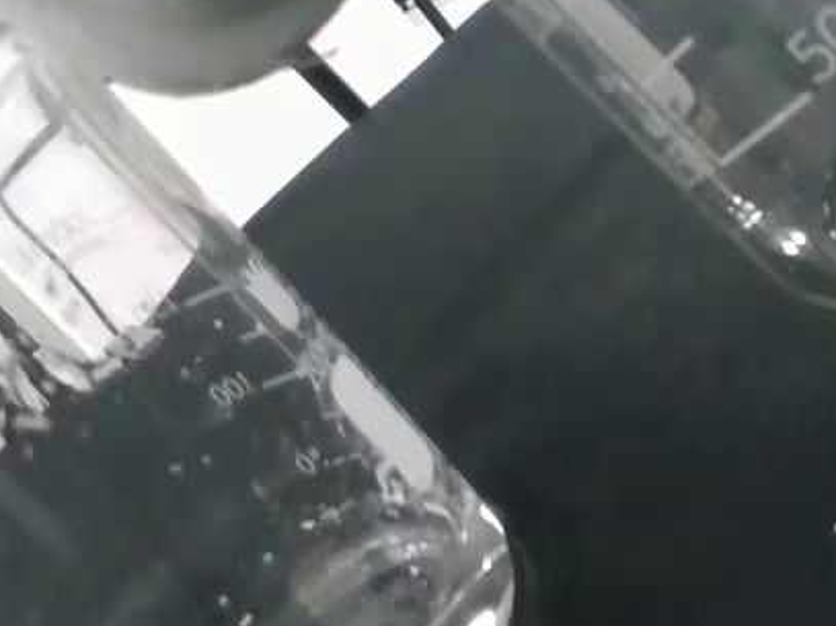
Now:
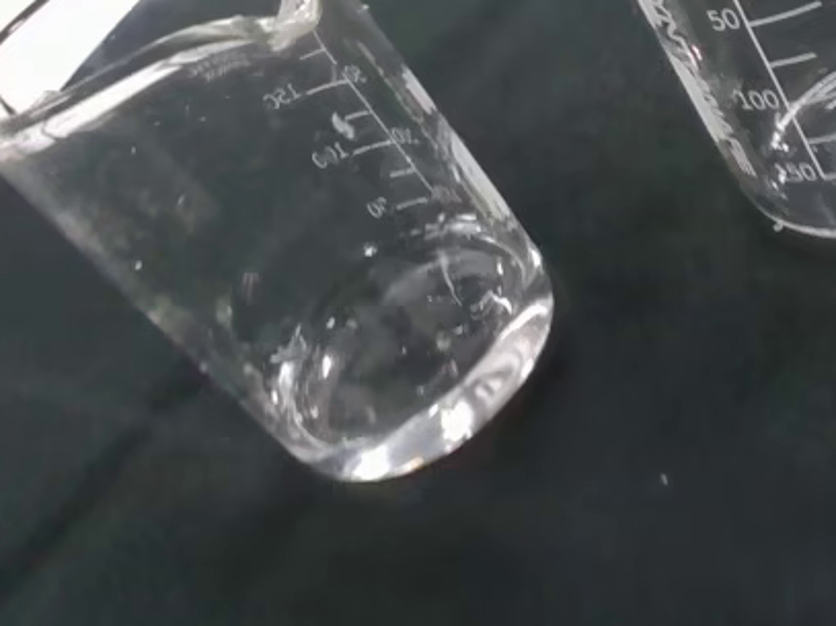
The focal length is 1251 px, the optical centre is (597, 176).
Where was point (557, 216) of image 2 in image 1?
[568, 464]
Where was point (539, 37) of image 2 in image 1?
[618, 212]
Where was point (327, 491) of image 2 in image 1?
out of view
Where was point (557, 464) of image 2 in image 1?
out of view
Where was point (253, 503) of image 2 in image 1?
out of view
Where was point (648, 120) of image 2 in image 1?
[710, 322]
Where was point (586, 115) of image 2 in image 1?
[640, 316]
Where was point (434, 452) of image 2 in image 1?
out of view
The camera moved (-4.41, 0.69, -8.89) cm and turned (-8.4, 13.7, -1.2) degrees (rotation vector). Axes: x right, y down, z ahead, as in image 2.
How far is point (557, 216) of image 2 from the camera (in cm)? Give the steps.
Match in image 1: (568, 464)
Lens distortion: small
Corrected for the turn = (568, 464) rotated by (8.4, -13.7, 1.2) degrees = (261, 278)
Shift in x = 261 - 557 = -296 px
Pixels from centre = 261 - 597 = -336 px
Depth = (focal length * move right - pixels from centre * move ahead) / shift = (1251 * (-4.41) - (-336) * (-8.89)) / (-296) = (-5516.91 - 2987.04) / (-296) = -8503.95 / (-296) = 28.7 cm
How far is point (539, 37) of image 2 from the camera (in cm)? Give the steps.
Match in image 1: (618, 212)
Lens distortion: small
Corrected for the turn = (618, 212) rotated by (8.4, -13.7, 1.2) degrees = (314, 23)
Shift in x = 314 - 539 = -225 px
Pixels from centre = 314 - 597 = -283 px
Depth = (focal length * move right - pixels from centre * move ahead) / shift = (1251 * (-4.41) - (-283) * (-8.89)) / (-225) = (-5516.91 - 2515.87) / (-225) = -8032.78 / (-225) = 35.7 cm
